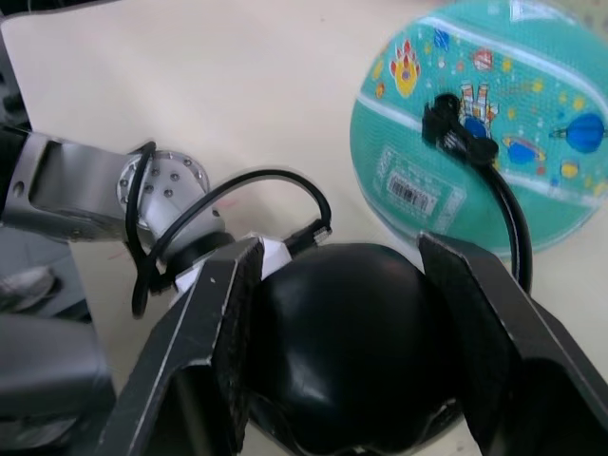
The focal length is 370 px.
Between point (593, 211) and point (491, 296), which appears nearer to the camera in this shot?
point (491, 296)

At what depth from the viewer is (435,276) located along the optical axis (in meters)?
0.09

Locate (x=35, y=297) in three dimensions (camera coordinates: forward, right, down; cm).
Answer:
(111.8, -80.7, 21.5)

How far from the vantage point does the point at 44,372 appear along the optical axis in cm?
37.2

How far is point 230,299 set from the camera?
6.6 cm

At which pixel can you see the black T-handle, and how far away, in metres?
(346, 346), 0.069 metres

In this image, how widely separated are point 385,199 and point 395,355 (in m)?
0.19

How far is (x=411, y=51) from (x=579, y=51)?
0.09m

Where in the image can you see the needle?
[447, 124]

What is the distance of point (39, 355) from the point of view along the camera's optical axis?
0.38 meters

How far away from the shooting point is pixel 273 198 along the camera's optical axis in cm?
32.7

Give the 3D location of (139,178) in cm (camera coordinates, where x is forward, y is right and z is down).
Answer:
(22.8, -10.0, -3.0)

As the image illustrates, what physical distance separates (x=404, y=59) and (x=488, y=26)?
4.8 centimetres

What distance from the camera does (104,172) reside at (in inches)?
9.40

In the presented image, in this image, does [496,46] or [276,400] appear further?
[496,46]

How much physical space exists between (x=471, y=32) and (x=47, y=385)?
0.47 meters

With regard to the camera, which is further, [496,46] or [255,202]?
[255,202]

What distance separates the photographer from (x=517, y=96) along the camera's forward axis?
0.631 ft

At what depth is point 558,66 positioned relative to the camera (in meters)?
0.19
